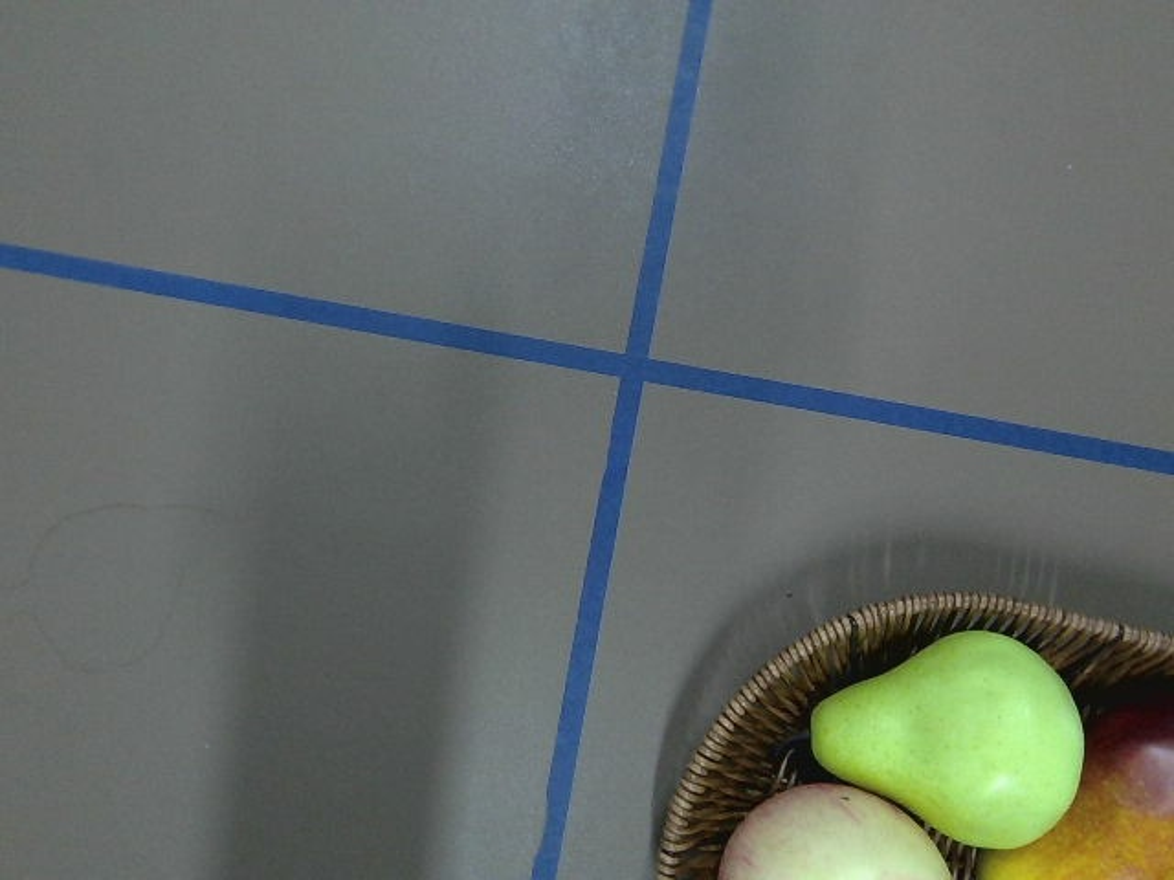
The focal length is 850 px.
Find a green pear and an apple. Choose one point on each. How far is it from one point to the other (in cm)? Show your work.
Green pear: pixel (967, 734), depth ≈ 28.5 cm
Apple: pixel (813, 833), depth ≈ 29.5 cm
Difference across the image ≈ 6.2 cm
Depth difference = 29.5 - 28.5 = 1.0 cm
Total distance = √(difference across the image² + depth difference²) = √(6.2² + 1.0²) = 6.3 cm
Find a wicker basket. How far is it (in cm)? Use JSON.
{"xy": [753, 756], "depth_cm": 33.6}
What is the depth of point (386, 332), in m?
0.359
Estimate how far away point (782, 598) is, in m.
0.359
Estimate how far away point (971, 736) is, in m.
0.284
